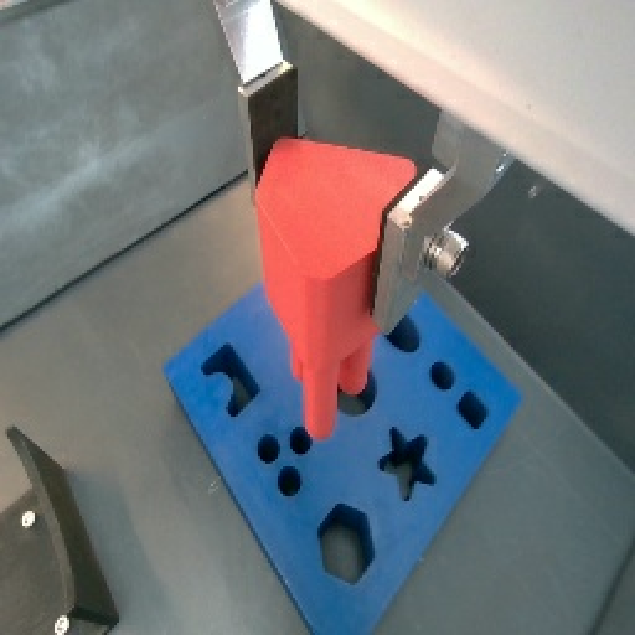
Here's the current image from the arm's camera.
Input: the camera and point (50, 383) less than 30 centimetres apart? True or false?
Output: False.
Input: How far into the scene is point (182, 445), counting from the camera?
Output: 36.2 centimetres.
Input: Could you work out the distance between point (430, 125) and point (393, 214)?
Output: 34.7 centimetres.
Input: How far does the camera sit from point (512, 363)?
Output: 41.2 centimetres.
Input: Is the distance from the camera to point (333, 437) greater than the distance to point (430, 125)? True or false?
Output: False.
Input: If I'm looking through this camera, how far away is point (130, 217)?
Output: 45.7 centimetres.
